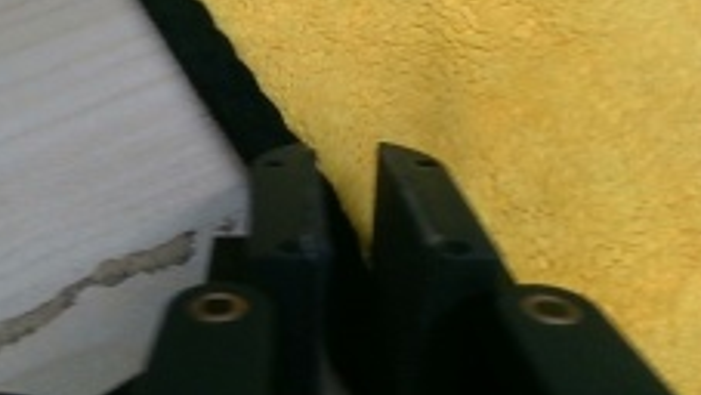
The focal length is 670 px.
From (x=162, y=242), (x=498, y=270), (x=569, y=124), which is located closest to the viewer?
(x=498, y=270)

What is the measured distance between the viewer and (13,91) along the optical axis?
12.1cm

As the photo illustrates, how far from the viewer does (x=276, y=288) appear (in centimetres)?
7.5

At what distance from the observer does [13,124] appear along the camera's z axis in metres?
0.118

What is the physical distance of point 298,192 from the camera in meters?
0.085

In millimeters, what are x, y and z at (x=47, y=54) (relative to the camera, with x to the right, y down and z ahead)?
(-60, -28, 126)

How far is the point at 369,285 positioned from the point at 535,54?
0.070m

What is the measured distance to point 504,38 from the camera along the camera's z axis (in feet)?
0.461

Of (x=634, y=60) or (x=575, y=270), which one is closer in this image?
(x=575, y=270)

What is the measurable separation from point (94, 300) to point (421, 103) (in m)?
0.070

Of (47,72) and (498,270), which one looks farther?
(47,72)

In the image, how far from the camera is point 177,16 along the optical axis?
0.433ft

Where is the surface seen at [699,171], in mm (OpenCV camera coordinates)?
(65, -5, 133)

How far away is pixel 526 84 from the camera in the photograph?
13.6 cm

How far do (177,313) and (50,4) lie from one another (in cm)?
9.2

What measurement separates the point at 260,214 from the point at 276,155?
15mm

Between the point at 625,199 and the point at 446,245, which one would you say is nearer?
the point at 446,245

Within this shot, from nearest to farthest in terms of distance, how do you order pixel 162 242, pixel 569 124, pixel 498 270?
pixel 498 270, pixel 162 242, pixel 569 124

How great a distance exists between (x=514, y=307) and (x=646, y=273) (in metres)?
0.060

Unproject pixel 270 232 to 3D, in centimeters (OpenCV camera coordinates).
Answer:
(-0.9, 0.4, 7.7)

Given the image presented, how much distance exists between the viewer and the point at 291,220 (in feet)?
0.261

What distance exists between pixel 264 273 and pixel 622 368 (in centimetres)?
3.6

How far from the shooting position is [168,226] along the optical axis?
0.114m
